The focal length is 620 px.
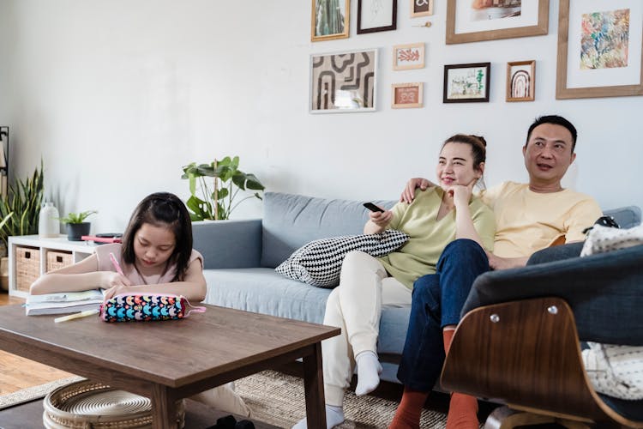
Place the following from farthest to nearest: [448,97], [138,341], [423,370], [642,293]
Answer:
[448,97]
[423,370]
[138,341]
[642,293]

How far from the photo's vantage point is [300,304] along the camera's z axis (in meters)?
2.43

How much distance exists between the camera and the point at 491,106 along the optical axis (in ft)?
9.74

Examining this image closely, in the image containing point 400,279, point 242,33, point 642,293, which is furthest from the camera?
point 242,33

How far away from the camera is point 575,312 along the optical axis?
109 cm

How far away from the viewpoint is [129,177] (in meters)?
4.46

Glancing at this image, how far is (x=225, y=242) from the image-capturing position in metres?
3.11

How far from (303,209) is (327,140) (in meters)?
0.54

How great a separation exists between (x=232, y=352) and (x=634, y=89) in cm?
216

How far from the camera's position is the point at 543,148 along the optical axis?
8.09ft

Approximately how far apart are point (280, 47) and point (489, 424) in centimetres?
289

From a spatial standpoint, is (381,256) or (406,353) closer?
(406,353)

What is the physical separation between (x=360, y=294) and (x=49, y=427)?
1.02 meters

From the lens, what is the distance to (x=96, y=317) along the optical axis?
1.64 meters

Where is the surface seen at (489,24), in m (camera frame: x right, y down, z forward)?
(0.80, -0.91, 2.95)

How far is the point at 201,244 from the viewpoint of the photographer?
2998mm

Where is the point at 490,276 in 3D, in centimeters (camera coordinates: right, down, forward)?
(30, 11, 111)

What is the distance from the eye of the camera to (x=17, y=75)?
522 centimetres

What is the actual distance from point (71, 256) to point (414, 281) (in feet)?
8.53

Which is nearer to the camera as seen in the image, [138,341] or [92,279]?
[138,341]

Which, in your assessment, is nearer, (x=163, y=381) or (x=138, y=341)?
(x=163, y=381)

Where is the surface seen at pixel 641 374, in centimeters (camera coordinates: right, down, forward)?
(54, 27, 105)

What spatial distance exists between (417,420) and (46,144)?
4195 mm
